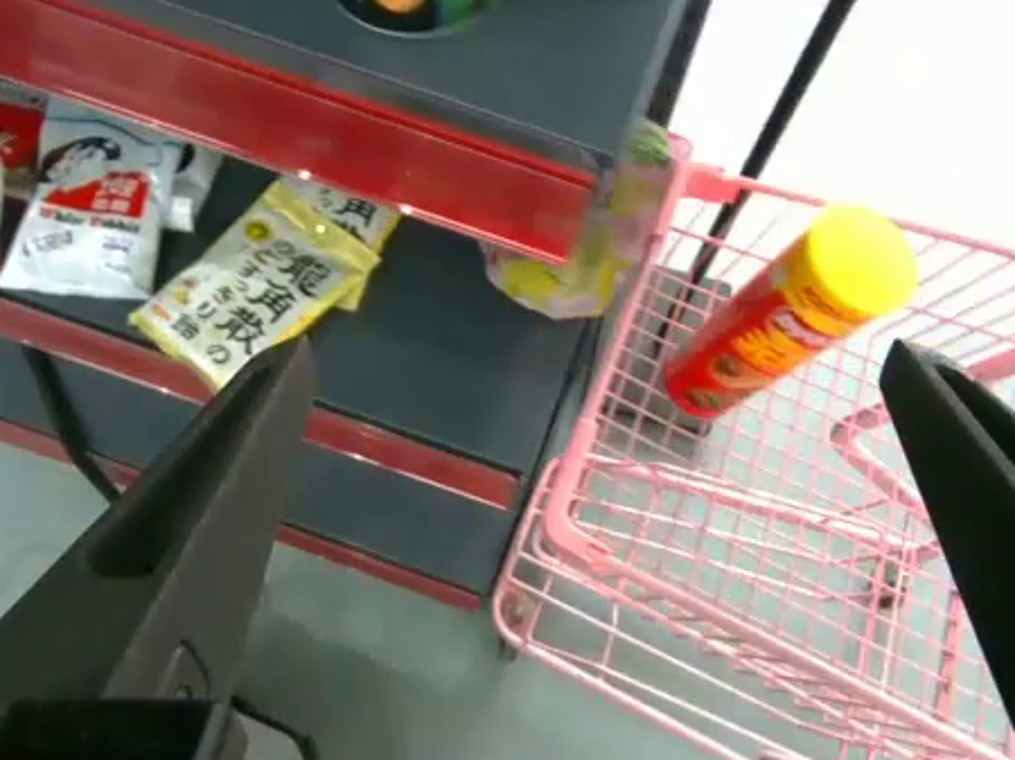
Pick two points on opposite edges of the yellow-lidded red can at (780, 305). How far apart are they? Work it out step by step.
Real size ~ 6.0 cm
Endpoints: (760, 271), (810, 354)
Size in the image = sqrt((810 - 760)**2 + (354 - 271)**2) = 97 px
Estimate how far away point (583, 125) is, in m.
0.27
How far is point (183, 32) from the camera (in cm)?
27.2
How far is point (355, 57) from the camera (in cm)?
27.0
